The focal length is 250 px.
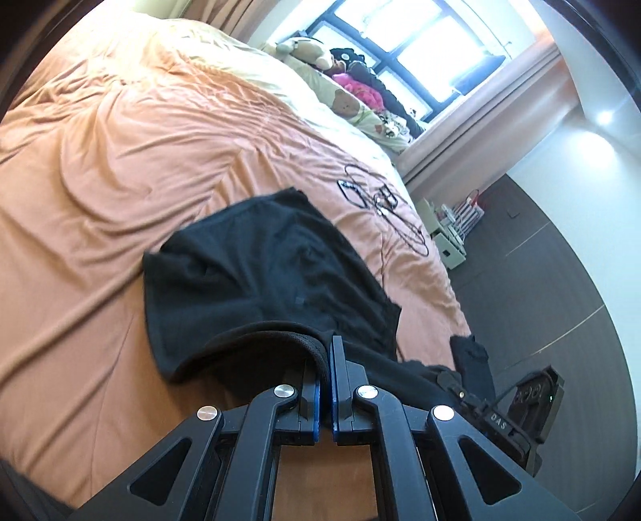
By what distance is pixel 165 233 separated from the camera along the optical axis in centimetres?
25.3

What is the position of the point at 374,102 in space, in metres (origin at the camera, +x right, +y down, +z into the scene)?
(0.354, -1.187, 1.337)

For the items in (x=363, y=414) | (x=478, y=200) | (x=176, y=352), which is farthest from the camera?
(x=478, y=200)

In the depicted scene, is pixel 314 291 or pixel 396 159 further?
pixel 396 159

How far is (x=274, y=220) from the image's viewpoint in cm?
36.9

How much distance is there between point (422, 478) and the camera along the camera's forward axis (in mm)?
40

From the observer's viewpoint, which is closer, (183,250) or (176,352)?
(176,352)

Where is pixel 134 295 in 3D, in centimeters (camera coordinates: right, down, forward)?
(-18.8, 1.7, 19.6)

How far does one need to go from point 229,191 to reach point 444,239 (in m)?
1.461

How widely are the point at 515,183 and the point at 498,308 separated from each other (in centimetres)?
100.0

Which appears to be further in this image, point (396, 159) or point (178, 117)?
point (396, 159)

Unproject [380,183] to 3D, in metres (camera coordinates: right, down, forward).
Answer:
(0.217, -0.353, 0.856)

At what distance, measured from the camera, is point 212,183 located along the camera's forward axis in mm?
349

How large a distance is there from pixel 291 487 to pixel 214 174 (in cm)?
45.0

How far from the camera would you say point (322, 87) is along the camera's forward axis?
3.805 ft

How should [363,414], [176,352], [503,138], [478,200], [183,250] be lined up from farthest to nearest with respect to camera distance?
1. [478,200]
2. [503,138]
3. [183,250]
4. [176,352]
5. [363,414]

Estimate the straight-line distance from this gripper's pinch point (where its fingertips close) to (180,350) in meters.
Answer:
0.135

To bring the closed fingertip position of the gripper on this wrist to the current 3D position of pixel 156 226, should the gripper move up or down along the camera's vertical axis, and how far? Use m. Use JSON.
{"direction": "up", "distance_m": 0.098}

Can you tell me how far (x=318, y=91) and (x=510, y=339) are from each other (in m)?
1.896

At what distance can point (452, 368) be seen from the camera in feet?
1.701

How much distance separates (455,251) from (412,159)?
687 millimetres

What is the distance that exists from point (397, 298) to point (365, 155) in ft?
2.513

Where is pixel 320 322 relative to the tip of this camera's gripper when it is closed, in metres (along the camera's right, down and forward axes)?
(-0.001, 0.022, 0.184)

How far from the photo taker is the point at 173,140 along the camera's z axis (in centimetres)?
32.9

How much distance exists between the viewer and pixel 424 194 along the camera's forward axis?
1.592m

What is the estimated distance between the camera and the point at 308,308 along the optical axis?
0.320 metres

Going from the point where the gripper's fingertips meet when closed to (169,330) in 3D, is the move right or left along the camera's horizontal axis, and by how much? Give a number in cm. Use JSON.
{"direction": "left", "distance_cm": 13.5}
